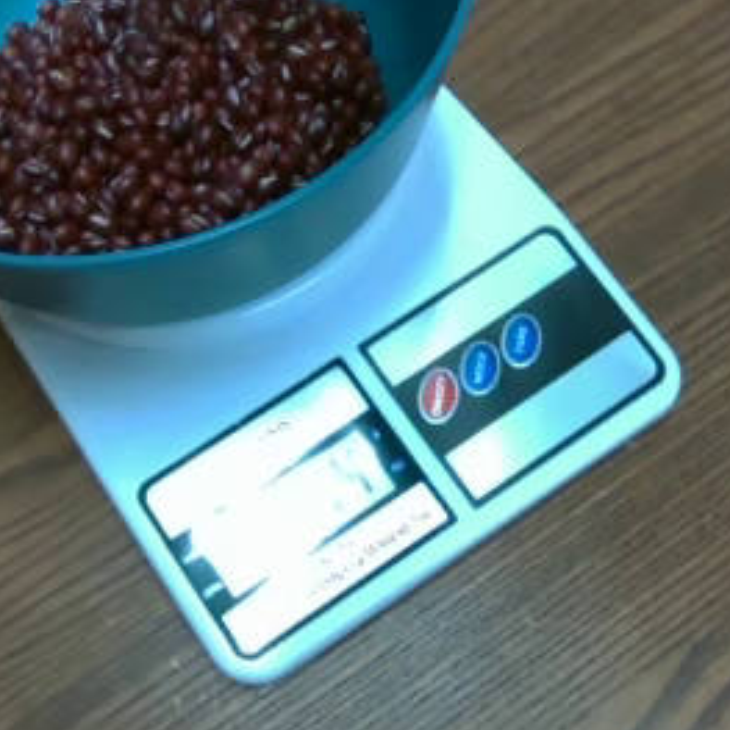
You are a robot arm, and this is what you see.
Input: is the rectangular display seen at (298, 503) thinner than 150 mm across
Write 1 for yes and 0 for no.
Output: 1
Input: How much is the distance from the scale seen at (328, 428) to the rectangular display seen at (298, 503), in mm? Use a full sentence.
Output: The 3D distance between the scale seen at (328, 428) and the rectangular display seen at (298, 503) comes to 23 mm.
